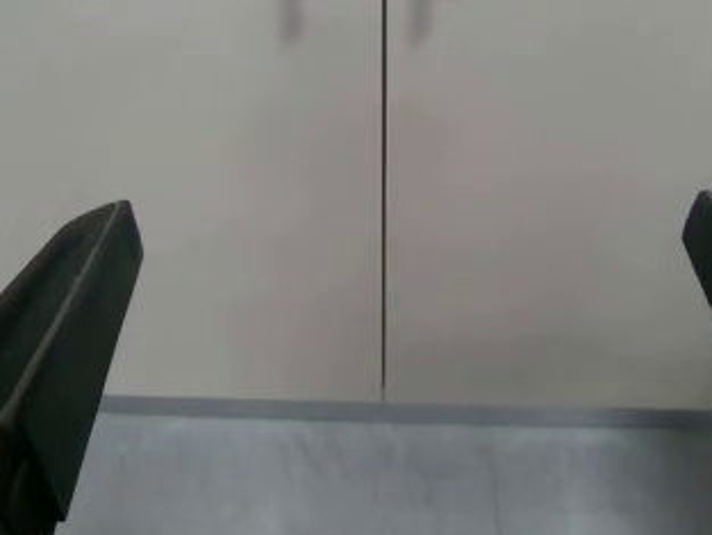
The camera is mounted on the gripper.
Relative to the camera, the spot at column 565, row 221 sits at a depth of 0.54 metres.
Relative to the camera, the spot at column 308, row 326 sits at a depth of 0.63 metres.
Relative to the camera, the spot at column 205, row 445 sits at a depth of 0.78 metres.
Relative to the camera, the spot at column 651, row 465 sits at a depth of 0.77 metres.
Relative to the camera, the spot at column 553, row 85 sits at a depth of 0.47 metres.
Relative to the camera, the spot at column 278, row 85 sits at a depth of 0.47 metres.
